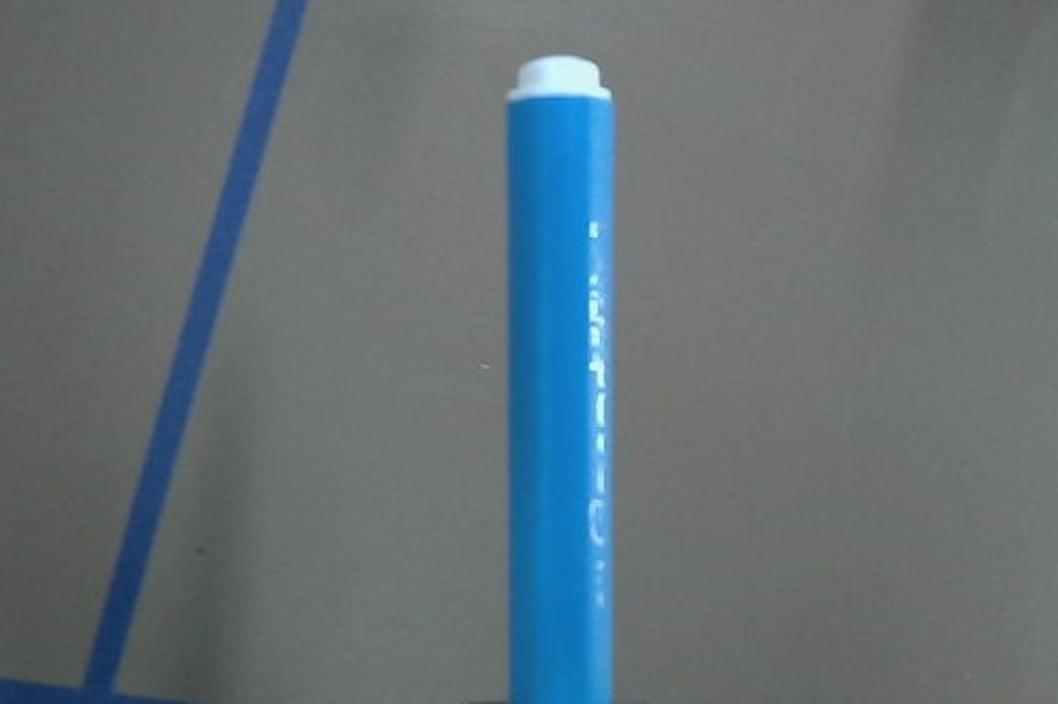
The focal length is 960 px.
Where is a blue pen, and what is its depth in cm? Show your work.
Location: (559, 107)
Endpoints: (511, 398), (611, 398)
Size in pixels = 611 - 511 = 100 px
True size ~ 1.5 cm
Distance = focal length * true size / size in pixels = 960 * 1.5 / 100 = 14.4 cm
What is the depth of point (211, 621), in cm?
32.9
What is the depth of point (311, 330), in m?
0.33
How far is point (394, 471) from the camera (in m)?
0.34
